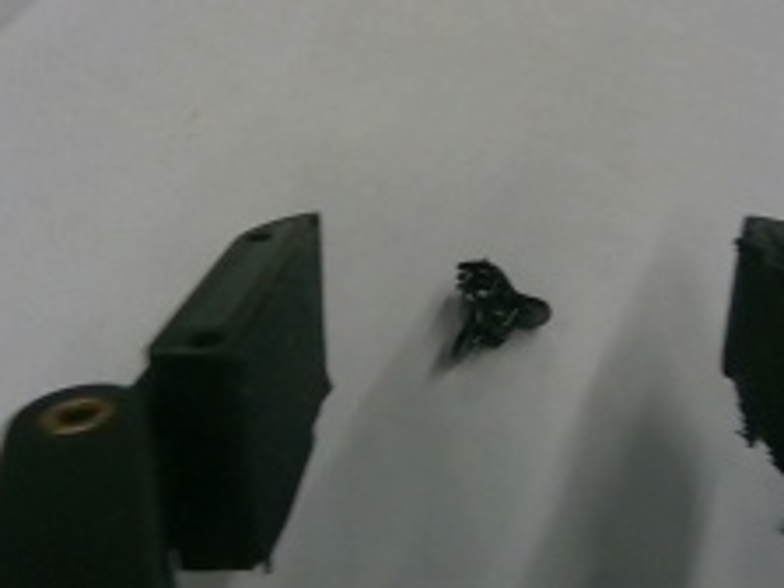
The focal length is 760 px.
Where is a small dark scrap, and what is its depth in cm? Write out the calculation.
Pixel: (502, 309)
Edges: (467, 309), (547, 315)
Apparent size = sqrt((547 - 467)^2 + (315 - 309)^2) = 80 px
True size ≈ 1.3 cm
Distance = focal length * true size / apparent size = 760 * 1.3 / 80 = 12.3 cm
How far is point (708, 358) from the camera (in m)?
0.122
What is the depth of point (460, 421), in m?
0.116
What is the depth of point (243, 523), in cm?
7.2
